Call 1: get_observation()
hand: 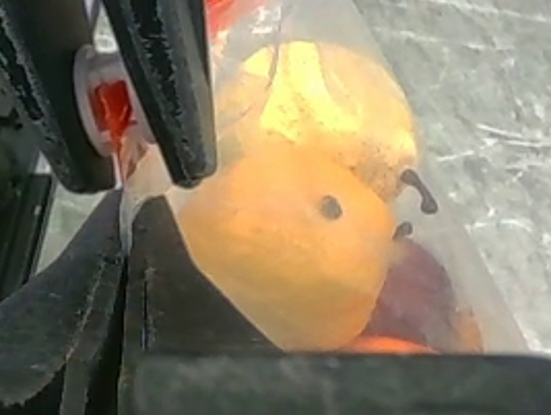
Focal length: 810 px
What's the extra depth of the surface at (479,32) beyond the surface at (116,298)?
43.3cm.
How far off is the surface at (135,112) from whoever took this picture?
10.9cm.
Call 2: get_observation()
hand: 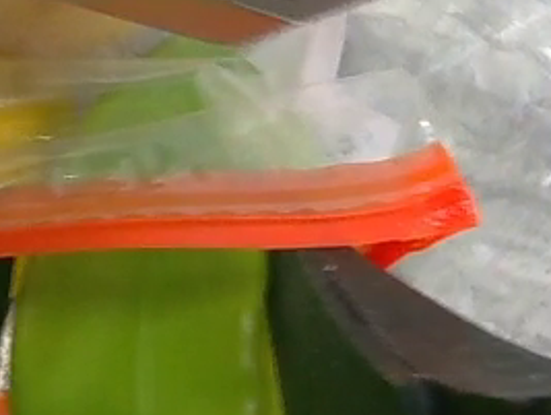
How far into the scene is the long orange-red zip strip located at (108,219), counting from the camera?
11.8cm.
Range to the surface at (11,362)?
13.3cm.
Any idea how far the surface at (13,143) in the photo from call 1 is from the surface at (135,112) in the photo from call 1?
41.4cm.
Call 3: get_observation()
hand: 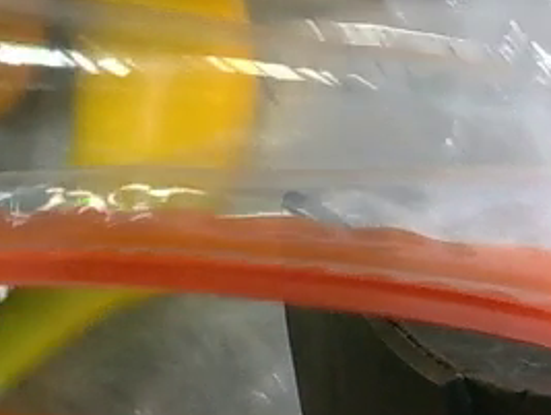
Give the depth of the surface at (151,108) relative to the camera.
15.5cm.
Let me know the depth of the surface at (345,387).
10.0cm.
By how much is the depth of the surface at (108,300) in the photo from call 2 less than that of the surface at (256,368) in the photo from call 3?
3.8cm.
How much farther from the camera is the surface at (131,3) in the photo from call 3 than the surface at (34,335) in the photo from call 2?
2.4cm.
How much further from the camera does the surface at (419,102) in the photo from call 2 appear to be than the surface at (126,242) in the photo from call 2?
7.2cm.
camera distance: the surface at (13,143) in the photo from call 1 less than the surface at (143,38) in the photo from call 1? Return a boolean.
False
